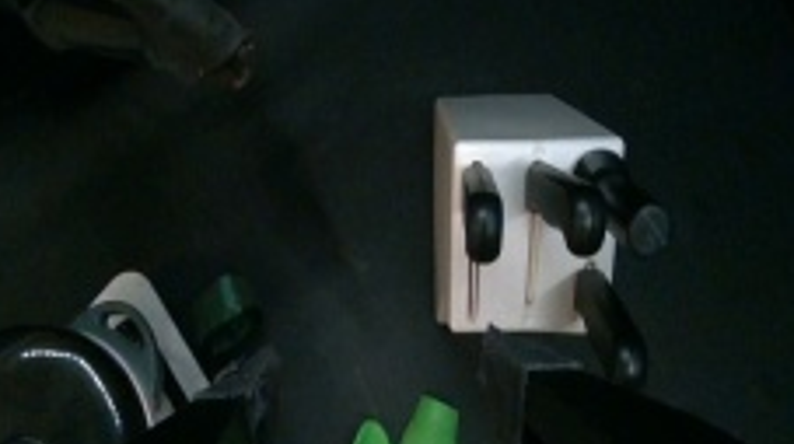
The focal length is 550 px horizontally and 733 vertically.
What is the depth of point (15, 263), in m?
0.395
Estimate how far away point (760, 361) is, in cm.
32.9
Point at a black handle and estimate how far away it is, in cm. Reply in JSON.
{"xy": [564, 204], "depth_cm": 18.8}
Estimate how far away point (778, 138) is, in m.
0.354
